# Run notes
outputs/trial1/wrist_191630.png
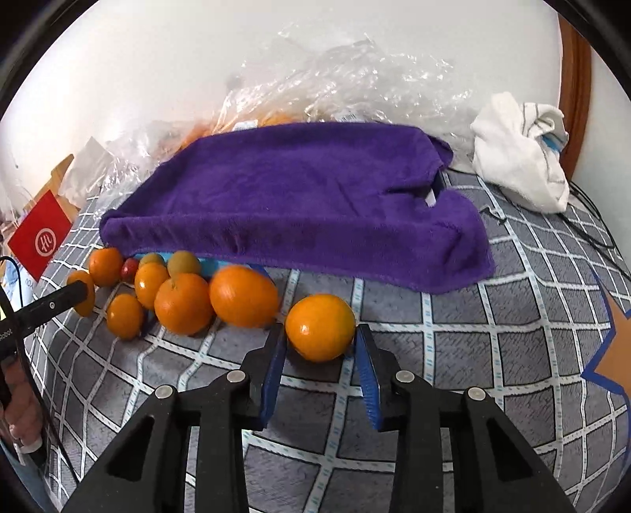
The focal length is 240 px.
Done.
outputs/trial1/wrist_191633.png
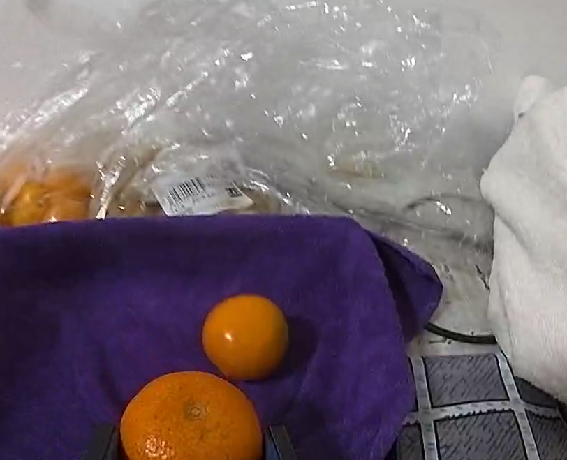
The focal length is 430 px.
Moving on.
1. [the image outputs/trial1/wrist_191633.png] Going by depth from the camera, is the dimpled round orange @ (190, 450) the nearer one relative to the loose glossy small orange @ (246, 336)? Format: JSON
{"result": true}
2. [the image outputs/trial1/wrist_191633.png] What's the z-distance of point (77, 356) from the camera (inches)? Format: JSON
{"result_in": 6.9}
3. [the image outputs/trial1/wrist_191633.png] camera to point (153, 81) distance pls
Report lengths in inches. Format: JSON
{"result_in": 11.6}
